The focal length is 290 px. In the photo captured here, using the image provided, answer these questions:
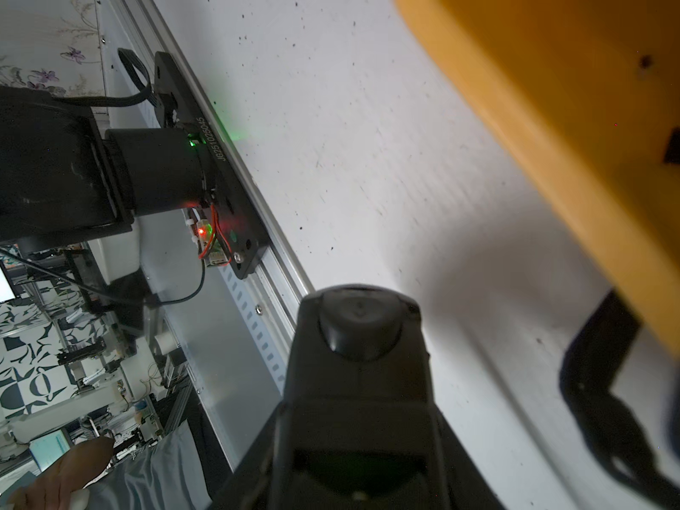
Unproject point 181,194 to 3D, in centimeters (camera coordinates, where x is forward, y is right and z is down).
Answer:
(23.6, -12.8, -4.6)

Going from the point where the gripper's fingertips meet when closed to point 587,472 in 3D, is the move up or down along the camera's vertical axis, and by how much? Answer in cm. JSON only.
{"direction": "down", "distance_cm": 2.6}

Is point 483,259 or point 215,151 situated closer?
point 483,259

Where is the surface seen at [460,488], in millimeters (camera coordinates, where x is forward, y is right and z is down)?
(60, 26, 47)

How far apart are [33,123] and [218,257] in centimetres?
13.7

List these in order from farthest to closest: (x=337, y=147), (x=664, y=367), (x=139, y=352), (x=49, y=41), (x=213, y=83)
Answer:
(x=139, y=352)
(x=49, y=41)
(x=213, y=83)
(x=337, y=147)
(x=664, y=367)

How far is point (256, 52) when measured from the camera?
17.6 cm

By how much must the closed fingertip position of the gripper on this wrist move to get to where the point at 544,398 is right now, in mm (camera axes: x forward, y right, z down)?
(14, 76, 2)

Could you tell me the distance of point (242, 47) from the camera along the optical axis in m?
0.184

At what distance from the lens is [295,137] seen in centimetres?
17.1

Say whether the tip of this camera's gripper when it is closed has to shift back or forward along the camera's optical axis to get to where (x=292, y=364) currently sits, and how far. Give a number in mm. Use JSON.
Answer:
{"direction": "back", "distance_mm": 20}

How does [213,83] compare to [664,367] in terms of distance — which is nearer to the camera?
[664,367]

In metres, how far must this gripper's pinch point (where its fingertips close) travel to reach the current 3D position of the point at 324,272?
0.102

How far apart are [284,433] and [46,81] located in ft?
1.941

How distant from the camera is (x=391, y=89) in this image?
0.120 m

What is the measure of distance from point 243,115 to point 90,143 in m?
0.101

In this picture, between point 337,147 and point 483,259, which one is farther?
point 337,147

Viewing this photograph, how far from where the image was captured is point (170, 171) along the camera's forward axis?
0.737 ft

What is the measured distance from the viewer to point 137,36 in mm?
305

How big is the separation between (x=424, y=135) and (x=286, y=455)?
0.110 meters

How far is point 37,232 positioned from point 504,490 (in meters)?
0.278

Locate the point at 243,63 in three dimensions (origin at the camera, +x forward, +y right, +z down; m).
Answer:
(0.188, -0.063, -0.117)

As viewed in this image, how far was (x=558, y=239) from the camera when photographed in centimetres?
9.2

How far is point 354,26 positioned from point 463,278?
0.367 ft

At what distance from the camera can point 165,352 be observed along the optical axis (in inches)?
25.67

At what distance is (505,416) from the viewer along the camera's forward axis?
0.403 feet

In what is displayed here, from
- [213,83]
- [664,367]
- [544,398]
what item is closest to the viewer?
[664,367]
